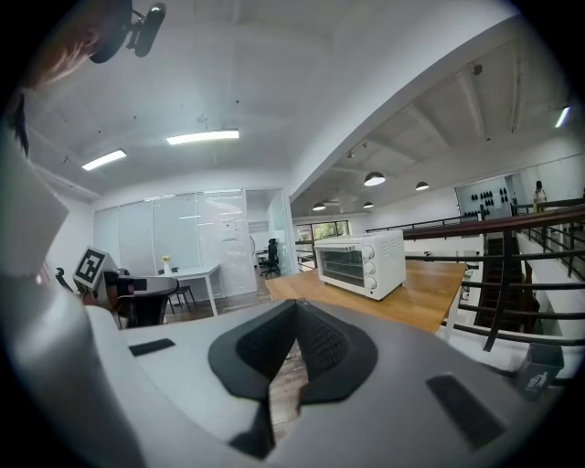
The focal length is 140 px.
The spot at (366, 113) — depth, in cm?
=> 105.8 centimetres
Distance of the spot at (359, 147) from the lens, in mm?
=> 3296 millimetres
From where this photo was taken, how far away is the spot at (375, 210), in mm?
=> 6463 millimetres
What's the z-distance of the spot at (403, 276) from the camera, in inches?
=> 21.7 inches
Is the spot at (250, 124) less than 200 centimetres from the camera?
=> no
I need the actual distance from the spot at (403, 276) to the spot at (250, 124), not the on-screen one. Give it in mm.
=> 3502 millimetres
